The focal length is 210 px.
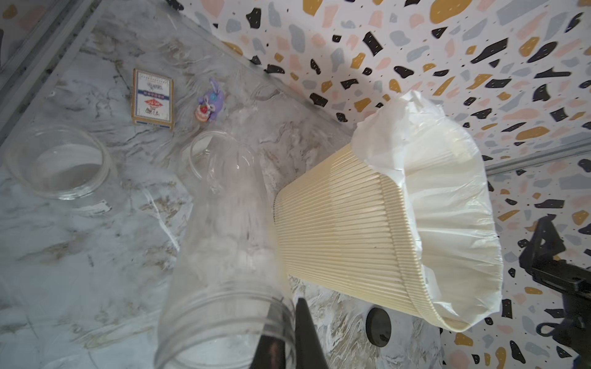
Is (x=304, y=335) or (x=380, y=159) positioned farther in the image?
(x=380, y=159)

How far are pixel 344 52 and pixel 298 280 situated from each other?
1.598 feet

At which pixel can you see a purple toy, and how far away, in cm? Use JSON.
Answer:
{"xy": [209, 101], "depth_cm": 38.8}

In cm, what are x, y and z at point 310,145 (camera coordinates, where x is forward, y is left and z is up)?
(56.9, -5.1, 11.9)

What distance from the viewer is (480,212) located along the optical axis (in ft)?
1.087

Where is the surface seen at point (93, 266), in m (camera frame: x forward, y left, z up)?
(0.290, 0.278, -0.097)

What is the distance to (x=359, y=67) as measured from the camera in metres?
0.495

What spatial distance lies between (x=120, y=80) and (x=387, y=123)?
0.431 m

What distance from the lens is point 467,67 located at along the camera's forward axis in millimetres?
464

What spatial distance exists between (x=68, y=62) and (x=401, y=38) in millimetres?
590

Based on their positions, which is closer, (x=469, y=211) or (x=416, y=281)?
(x=416, y=281)

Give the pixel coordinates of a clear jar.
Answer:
(224, 243)

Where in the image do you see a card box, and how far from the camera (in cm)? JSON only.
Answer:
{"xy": [153, 95], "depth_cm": 36.0}

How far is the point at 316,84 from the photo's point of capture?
548 millimetres

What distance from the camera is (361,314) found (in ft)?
1.774

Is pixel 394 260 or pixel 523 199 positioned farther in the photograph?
pixel 523 199

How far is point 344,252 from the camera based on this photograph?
27.5cm

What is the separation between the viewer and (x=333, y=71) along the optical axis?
0.510 m

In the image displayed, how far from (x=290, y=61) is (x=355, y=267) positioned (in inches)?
17.91

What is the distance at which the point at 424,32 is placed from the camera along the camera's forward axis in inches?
16.18
